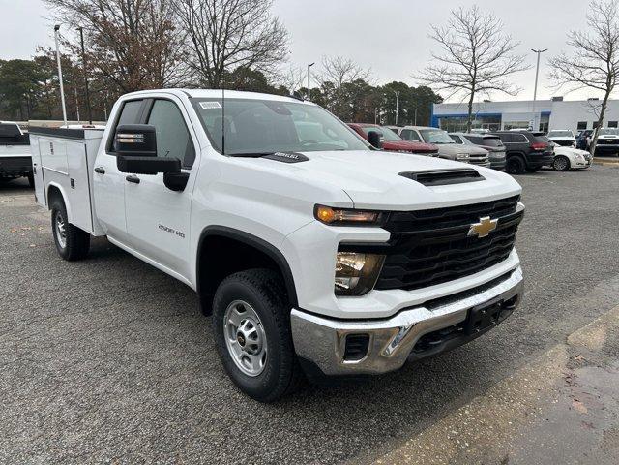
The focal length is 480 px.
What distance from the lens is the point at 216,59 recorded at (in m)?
26.9

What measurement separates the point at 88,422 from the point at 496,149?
17022mm

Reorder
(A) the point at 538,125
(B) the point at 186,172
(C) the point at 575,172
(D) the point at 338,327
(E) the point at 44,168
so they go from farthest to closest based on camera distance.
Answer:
(A) the point at 538,125 > (C) the point at 575,172 > (E) the point at 44,168 > (B) the point at 186,172 > (D) the point at 338,327

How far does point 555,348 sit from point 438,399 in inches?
52.3

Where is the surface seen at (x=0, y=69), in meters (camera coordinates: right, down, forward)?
(-39.97, -21.08, 61.47)

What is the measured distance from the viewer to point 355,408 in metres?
2.89

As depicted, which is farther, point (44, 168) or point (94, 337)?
point (44, 168)

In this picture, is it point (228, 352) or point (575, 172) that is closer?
point (228, 352)

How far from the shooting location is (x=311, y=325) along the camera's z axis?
234 centimetres

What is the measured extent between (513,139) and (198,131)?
18279mm

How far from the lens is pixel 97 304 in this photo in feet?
14.6

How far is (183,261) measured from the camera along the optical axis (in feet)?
11.1

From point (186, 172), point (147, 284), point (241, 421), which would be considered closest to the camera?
point (241, 421)

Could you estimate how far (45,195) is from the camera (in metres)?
6.08

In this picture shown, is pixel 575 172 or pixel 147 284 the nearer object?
pixel 147 284

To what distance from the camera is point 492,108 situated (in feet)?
212

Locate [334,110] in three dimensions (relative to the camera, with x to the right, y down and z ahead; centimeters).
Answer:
(207, -1020, 3994)

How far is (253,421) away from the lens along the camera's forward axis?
2.72 m

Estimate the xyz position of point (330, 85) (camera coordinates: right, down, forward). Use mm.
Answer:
(1816, -12796, 41500)

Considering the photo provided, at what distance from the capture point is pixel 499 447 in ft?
8.37

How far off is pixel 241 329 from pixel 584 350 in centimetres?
268

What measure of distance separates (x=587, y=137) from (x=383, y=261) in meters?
33.0

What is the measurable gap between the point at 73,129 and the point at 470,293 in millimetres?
4321
